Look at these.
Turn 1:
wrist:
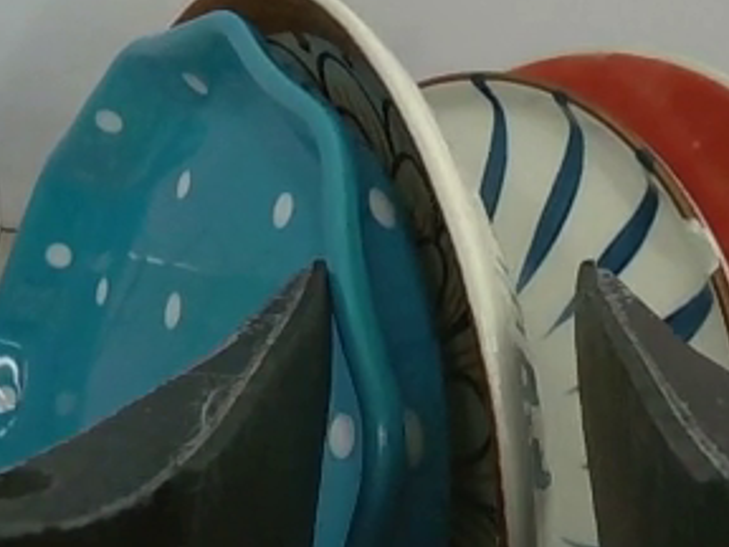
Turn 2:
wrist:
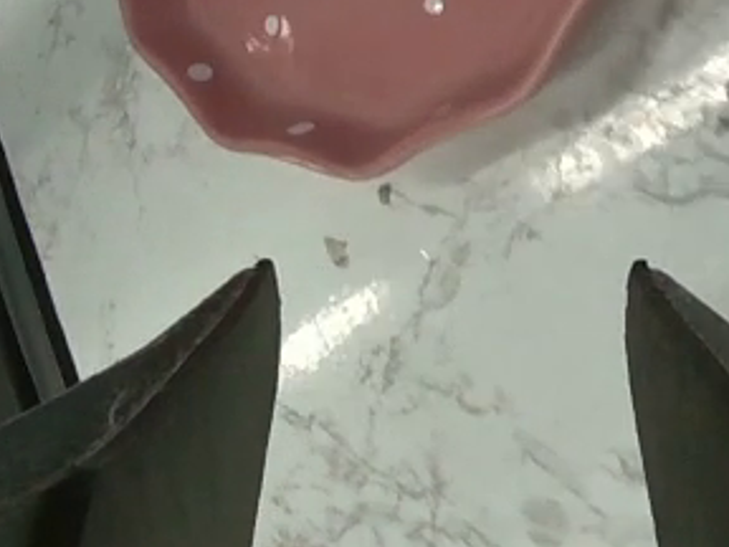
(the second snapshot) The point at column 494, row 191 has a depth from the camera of 9.8 in.
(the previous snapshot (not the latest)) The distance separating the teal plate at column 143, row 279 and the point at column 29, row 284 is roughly 1.3 in.
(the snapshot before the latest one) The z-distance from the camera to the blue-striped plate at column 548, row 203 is 9.7 in.
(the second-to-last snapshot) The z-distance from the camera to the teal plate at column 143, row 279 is 9.3 in.
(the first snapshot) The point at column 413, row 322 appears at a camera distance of 5.6 in.
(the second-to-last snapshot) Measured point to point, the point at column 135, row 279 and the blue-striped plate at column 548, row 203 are 4.0 in apart.
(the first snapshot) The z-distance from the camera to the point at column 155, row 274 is 9.1 in.
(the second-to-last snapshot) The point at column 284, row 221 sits 7.2 in from the camera.
